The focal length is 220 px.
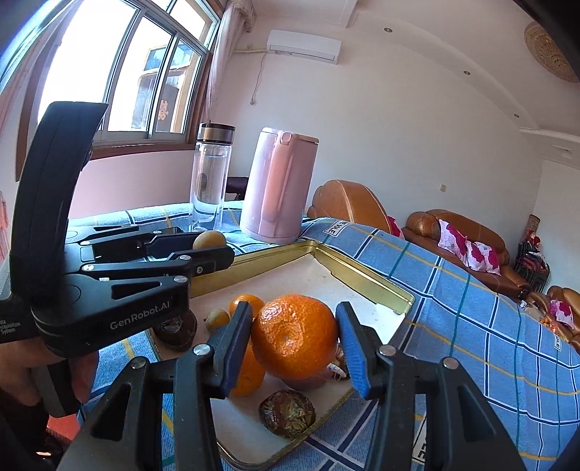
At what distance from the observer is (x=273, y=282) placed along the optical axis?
0.309 metres

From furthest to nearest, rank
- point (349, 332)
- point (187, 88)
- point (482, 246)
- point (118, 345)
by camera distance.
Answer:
point (482, 246) → point (187, 88) → point (118, 345) → point (349, 332)

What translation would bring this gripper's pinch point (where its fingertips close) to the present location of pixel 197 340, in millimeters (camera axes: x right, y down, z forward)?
(-93, 52, 61)

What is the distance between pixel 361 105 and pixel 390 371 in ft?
8.773

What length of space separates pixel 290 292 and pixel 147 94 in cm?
184.6

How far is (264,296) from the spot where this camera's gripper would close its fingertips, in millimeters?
156

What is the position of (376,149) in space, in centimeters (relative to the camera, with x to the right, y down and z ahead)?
(95.4, -114.1, 222.8)

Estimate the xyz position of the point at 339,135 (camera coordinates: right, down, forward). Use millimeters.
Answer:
(514, -1260, 2199)

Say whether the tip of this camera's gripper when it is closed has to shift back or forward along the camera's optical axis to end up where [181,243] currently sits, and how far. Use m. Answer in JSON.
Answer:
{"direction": "forward", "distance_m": 0.032}

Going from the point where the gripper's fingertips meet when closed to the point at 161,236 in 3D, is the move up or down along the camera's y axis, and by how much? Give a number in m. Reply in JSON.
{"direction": "up", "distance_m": 0.046}

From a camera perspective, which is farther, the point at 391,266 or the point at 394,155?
the point at 394,155

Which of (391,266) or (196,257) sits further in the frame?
(391,266)

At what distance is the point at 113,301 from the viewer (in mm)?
66

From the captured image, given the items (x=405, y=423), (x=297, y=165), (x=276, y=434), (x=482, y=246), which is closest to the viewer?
(x=405, y=423)

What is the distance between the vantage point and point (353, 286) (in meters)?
0.334

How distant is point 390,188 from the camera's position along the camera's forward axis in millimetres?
2391

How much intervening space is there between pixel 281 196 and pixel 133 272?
0.302 m

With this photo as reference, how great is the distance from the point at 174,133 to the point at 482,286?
223.2cm

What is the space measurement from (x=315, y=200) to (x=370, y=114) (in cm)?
126.4

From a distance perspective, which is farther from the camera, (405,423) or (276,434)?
(276,434)

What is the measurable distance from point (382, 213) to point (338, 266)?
1091mm

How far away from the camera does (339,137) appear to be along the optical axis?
7.234 feet

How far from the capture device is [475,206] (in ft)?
7.684

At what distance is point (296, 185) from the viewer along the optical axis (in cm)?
41.9

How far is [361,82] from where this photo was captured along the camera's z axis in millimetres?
1905

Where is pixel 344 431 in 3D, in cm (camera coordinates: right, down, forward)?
(4.4, 15.2, 13.6)

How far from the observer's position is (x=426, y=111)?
1.964 m
